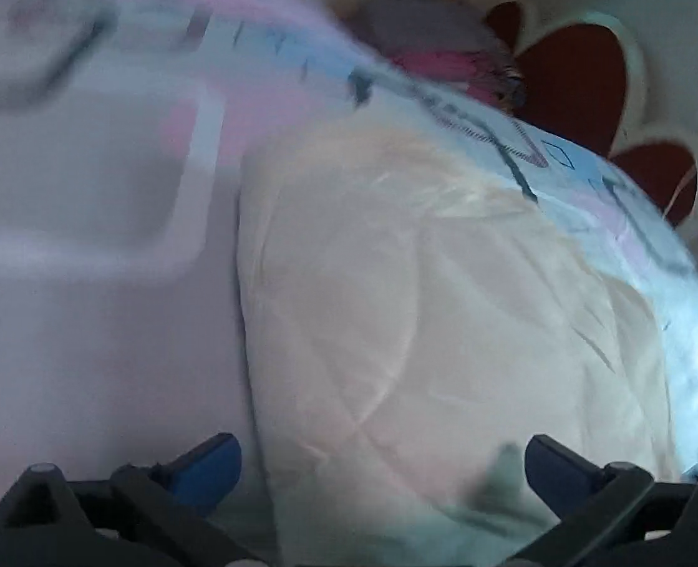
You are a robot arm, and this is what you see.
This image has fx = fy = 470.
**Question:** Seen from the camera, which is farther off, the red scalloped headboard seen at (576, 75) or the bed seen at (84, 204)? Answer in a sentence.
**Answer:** I'd go with the red scalloped headboard.

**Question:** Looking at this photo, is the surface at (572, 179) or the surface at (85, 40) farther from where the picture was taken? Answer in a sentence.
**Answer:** The surface at (572, 179) is more distant.

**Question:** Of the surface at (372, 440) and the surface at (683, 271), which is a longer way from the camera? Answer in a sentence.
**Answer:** The surface at (683, 271), it's more distant.

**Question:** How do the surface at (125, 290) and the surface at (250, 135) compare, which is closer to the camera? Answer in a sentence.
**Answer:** The nearer one is the surface at (125, 290).

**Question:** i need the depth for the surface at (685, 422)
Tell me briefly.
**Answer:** About 391 mm from the camera.

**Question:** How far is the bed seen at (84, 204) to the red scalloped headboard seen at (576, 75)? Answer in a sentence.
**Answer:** It comes to 1690 mm.

